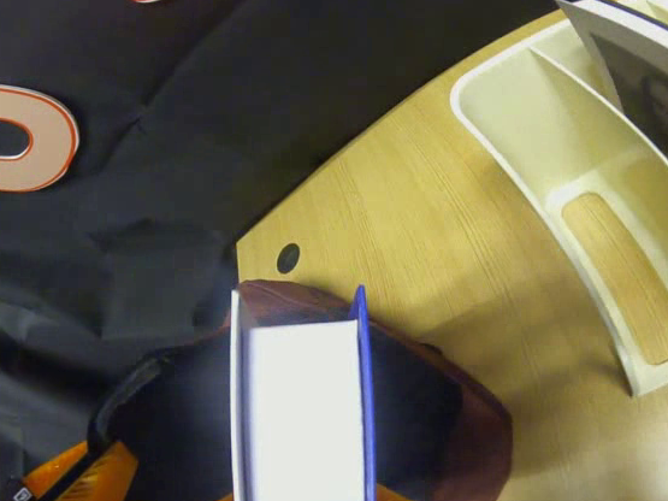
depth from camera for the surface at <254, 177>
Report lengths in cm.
Depth: 64.8cm.
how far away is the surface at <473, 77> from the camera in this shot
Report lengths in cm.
Its depth is about 24.4cm.
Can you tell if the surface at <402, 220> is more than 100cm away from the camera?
no
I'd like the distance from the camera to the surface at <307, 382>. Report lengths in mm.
Estimated at 106mm.
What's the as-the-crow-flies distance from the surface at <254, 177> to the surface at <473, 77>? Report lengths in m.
Just about 0.466m.
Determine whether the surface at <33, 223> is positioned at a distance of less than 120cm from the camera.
yes
